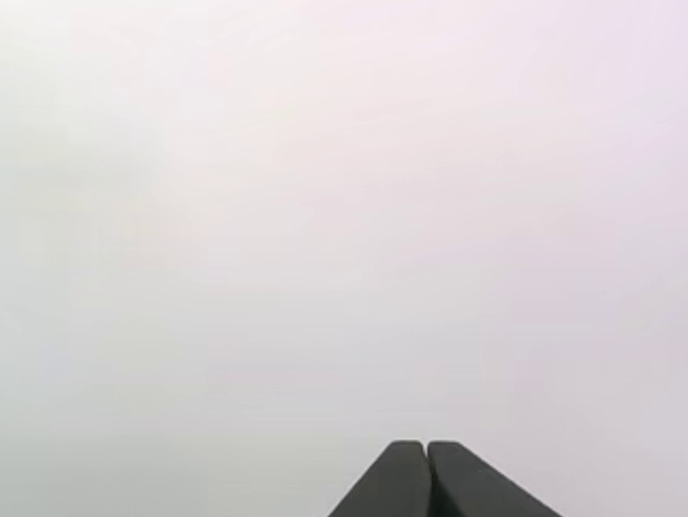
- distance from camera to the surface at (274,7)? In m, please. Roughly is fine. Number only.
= 0.84
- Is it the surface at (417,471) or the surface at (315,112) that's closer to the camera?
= surface at (417,471)
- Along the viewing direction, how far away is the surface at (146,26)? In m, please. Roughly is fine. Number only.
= 0.84
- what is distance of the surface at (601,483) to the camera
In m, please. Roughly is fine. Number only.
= 0.93
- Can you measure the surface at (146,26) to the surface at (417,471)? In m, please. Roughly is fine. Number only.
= 0.82
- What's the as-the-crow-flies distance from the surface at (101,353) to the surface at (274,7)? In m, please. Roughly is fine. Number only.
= 0.40
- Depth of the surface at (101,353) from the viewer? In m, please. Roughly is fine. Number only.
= 0.91
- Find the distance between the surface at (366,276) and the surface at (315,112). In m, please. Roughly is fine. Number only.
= 0.18
